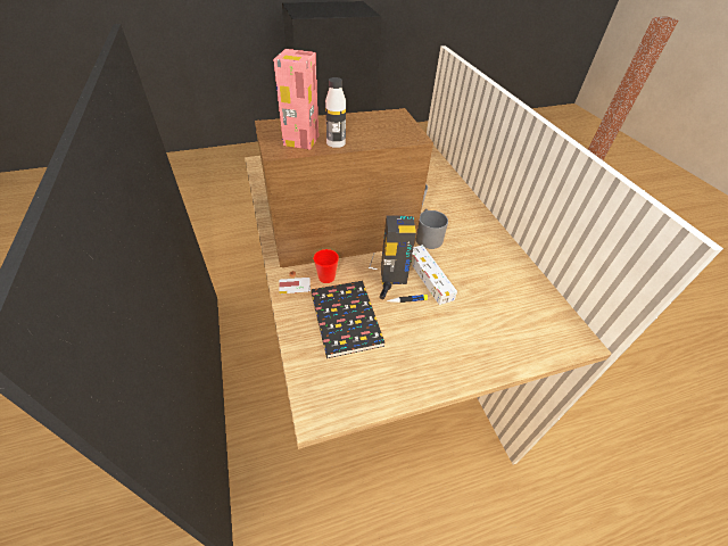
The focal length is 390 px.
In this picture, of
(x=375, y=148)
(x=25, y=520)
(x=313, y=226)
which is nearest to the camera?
(x=375, y=148)

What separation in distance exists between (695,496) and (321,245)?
5.685 feet

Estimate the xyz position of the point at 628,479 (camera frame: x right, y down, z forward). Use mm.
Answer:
(1043, 814, 1531)

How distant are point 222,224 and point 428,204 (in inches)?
62.67

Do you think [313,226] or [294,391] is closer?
[294,391]

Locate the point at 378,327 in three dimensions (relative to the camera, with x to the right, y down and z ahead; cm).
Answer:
(3.6, 13.7, 98.8)

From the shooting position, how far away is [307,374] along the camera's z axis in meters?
0.90

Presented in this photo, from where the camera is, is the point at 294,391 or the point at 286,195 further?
the point at 286,195

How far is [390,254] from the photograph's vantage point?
1.03 metres

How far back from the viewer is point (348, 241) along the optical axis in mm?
1140

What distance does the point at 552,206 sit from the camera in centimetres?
108.5

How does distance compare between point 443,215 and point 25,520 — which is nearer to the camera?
point 443,215

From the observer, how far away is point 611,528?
4.633 ft

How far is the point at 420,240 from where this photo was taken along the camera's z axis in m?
1.22

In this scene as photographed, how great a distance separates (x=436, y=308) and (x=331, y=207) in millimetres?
393

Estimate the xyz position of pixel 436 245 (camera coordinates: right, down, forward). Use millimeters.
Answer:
(226, -87, 1217)

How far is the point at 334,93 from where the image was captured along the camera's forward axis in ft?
2.83

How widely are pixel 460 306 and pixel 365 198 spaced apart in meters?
0.39

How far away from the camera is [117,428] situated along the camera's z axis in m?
0.65

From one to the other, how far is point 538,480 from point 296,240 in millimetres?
1324

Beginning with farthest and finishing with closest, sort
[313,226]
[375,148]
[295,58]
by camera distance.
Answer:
[313,226]
[375,148]
[295,58]

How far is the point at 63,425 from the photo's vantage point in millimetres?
503

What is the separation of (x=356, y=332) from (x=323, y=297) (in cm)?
14.4
